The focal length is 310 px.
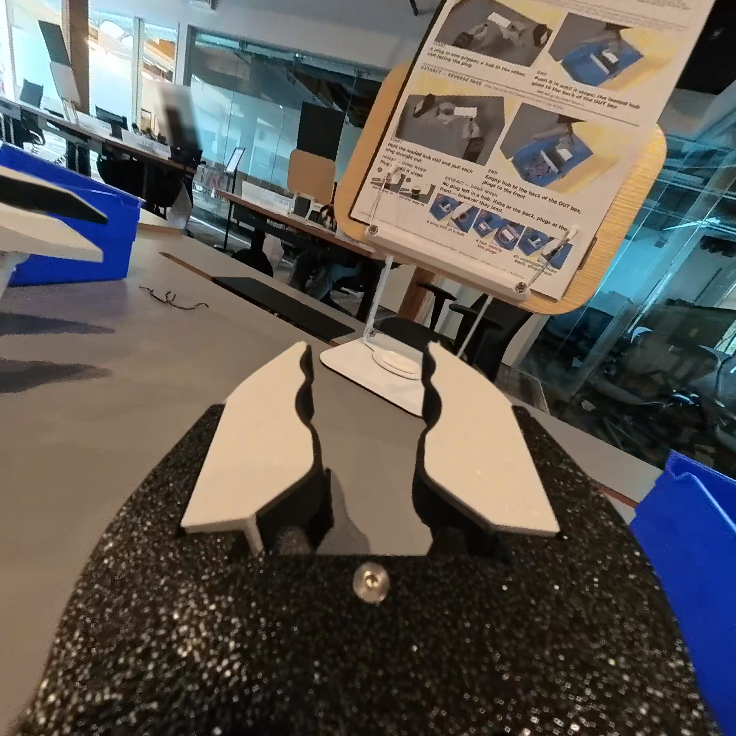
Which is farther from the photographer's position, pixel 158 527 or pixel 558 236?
pixel 558 236

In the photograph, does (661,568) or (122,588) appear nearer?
(122,588)

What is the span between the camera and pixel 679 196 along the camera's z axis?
298.5 centimetres

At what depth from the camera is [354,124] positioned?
3.975 metres

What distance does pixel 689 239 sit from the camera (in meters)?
2.997

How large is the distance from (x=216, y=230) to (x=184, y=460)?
5.681m

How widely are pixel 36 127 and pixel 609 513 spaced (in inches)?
196.65

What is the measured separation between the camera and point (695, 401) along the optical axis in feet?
8.382

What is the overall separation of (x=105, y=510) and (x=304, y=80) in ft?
17.621

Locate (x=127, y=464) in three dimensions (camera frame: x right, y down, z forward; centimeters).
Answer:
(-14.1, 5.7, 18.1)

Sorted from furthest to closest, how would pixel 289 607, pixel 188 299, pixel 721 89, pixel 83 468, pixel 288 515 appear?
pixel 721 89 → pixel 188 299 → pixel 83 468 → pixel 288 515 → pixel 289 607

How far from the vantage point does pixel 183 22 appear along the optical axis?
4.266 m

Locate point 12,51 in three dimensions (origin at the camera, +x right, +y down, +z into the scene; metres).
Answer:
(-4.663, -4.160, 4.054)

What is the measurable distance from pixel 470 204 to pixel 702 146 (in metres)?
4.040

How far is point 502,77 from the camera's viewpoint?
36.5cm

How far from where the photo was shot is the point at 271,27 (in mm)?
3810

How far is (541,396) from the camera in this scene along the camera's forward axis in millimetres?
3008
